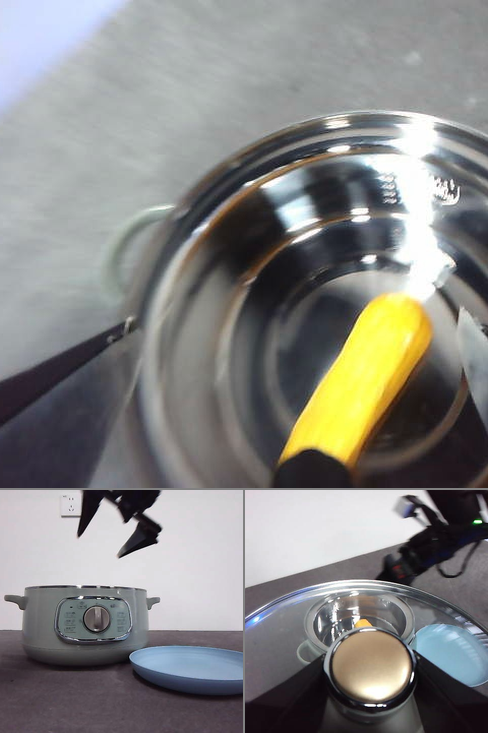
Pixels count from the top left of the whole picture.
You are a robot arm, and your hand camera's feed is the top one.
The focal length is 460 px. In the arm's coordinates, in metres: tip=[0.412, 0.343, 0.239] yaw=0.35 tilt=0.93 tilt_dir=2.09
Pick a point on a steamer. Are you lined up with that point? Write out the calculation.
Steamer: pixel (316, 295)
Going straight down, the gripper lands at: (355, 412)
Error right in the picture ≈ -0.029 m
Error up in the picture ≈ 0.089 m
Picture right, in the arm's axes = (cos(yaw), sin(yaw)) = (cos(0.35), sin(0.35)) = (0.939, 0.343)
Picture up, in the arm's axes = (-sin(yaw), cos(yaw)) = (-0.343, 0.939)
Move = error right × picture right + error up × picture up = -0.029 × (0.939, 0.343) + 0.089 × (-0.343, 0.939) = (-0.058, 0.074) m
Goal = tip + move = (0.412, 0.343) + (-0.058, 0.074) = (0.354, 0.417) m
Length of the move = √((-0.058)² + 0.074²) = 0.094 m
Lined up (within 0.02 m)? 0.094 ≥ 0.02, so no
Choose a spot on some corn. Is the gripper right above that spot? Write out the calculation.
Corn: pixel (362, 379)
Going straight down, the gripper lands at: (355, 412)
Error right in the picture ≈ 0.005 m
Error up in the picture ≈ 0.016 m
Picture right, in the arm's axes = (cos(yaw), sin(yaw)) = (cos(0.35), sin(0.35)) = (0.939, 0.343)
Picture up, in the arm's axes = (-sin(yaw), cos(yaw)) = (-0.343, 0.939)
Move = error right × picture right + error up × picture up = 0.005 × (0.939, 0.343) + 0.016 × (-0.343, 0.939) = (-0.001, 0.017) m
Goal = tip + move = (0.412, 0.343) + (-0.001, 0.017) = (0.411, 0.360) m
Length of the move = √((-0.001)² + 0.017²) = 0.017 m
Lined up (within 0.02 m)? 0.017 < 0.02, so yes
